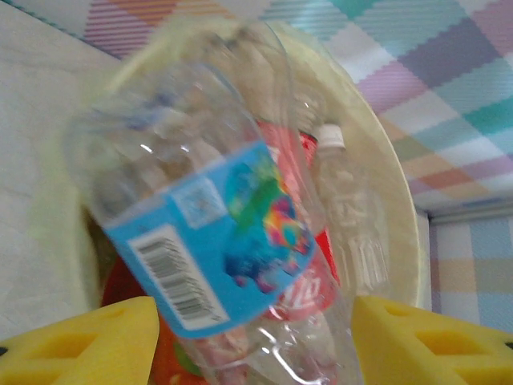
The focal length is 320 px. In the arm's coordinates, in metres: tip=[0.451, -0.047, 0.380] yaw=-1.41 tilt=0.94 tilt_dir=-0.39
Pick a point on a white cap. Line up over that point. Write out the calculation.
White cap: at (329, 135)
Going straight down, the gripper lands at: (77, 298)
Error right in the picture ≈ 0.145 m
Error up in the picture ≈ 0.141 m
Picture right, in the arm's axes = (cos(yaw), sin(yaw)) = (cos(-1.41), sin(-1.41)) = (0.160, -0.987)
Picture up, in the arm's axes = (-sin(yaw), cos(yaw)) = (0.987, 0.160)
Move = error right × picture right + error up × picture up = 0.145 × (0.160, -0.987) + 0.141 × (0.987, 0.160) = (0.162, -0.121) m
New position = tip + move = (0.451, -0.047) + (0.162, -0.121) = (0.613, -0.168) m
Length of the move = √(0.162² + (-0.121)²) = 0.202 m
Lined up to begin with (within 0.02 m)? 0.202 ≥ 0.02, so no
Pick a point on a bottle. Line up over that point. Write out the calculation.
Bottle: at (353, 206)
Going straight down, the gripper lands at: (77, 298)
Error right in the picture ≈ 0.186 m
Error up in the picture ≈ 0.083 m
Picture right, in the arm's axes = (cos(yaw), sin(yaw)) = (cos(-1.41), sin(-1.41)) = (0.160, -0.987)
Picture up, in the arm's axes = (-sin(yaw), cos(yaw)) = (0.987, 0.160)
Move = error right × picture right + error up × picture up = 0.186 × (0.160, -0.987) + 0.083 × (0.987, 0.160) = (0.112, -0.170) m
New position = tip + move = (0.451, -0.047) + (0.112, -0.170) = (0.563, -0.217) m
Length of the move = √(0.112² + (-0.170)²) = 0.204 m
Lined up to begin with (within 0.02 m)? 0.204 ≥ 0.02, so no
